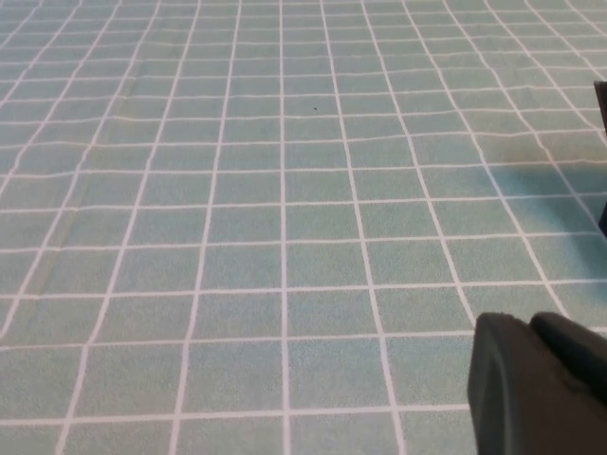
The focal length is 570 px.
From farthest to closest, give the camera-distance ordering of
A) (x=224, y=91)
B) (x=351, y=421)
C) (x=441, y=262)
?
(x=224, y=91), (x=441, y=262), (x=351, y=421)

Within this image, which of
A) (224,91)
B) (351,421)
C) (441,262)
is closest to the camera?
(351,421)

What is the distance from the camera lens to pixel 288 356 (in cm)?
28.3

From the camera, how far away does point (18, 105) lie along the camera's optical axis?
508mm

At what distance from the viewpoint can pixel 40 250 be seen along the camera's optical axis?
1.157 ft

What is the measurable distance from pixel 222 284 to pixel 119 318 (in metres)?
0.058

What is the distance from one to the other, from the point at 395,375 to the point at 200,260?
5.34 inches

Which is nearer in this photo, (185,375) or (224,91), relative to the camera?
(185,375)

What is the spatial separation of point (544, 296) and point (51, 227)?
30.0cm

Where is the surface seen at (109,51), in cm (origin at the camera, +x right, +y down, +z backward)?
(-19.7, -19.1, -59.9)

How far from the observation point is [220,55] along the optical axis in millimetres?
584

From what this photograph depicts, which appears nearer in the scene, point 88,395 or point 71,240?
point 88,395

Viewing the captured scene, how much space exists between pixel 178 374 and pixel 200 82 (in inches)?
13.16

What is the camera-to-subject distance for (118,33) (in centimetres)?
63.8

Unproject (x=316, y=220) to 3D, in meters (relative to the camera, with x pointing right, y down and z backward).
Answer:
(0.011, -0.010, -0.368)

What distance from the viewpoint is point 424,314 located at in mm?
303

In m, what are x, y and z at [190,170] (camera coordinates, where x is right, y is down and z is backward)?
(-0.080, -0.048, -0.419)

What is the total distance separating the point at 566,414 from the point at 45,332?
0.934 ft

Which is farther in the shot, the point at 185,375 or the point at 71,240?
the point at 71,240

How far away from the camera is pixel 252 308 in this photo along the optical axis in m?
0.310

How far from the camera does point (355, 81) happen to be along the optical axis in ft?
1.736

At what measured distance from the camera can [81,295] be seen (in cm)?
32.2

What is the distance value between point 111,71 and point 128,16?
0.519 feet
